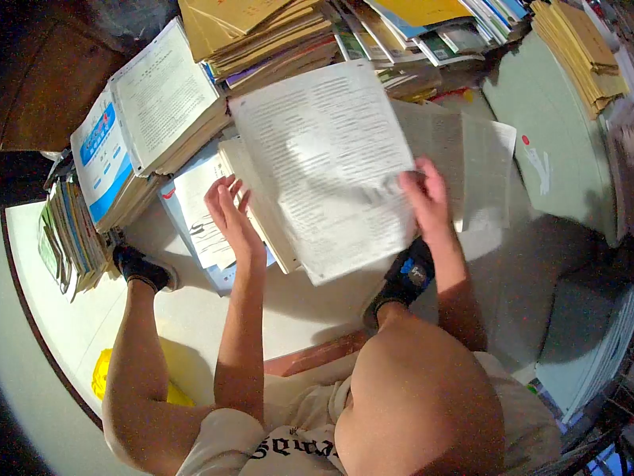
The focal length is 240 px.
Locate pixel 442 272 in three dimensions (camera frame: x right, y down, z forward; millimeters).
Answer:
(207, 59, 362)

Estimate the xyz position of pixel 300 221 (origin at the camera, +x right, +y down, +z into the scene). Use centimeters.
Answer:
(-2.3, -2.2, 34.2)

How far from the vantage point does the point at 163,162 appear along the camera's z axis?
39.9cm

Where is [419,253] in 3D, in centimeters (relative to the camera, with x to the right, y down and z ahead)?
(23.3, 3.5, 52.1)

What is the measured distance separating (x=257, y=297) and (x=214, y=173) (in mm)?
271

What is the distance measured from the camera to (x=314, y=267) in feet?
1.19

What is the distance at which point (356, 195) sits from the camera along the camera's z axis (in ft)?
1.10

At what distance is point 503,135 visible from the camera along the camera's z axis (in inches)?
18.87

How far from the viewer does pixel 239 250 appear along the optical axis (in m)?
0.36

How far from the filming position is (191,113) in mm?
331

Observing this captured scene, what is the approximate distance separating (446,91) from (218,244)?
66.1cm

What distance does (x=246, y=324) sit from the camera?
0.36 metres

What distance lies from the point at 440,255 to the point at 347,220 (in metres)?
0.16

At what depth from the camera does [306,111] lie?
303 mm

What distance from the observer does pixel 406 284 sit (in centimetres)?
50.2

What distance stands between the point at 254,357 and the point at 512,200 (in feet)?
2.47
